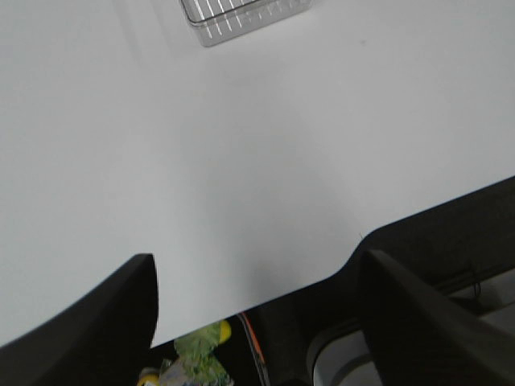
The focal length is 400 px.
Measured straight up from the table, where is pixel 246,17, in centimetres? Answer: 2.1 cm
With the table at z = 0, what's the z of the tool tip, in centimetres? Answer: 24.3 cm
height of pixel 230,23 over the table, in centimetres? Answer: 1.8 cm
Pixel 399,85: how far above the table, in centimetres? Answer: 0.0 cm
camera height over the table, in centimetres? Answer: 36.7 cm
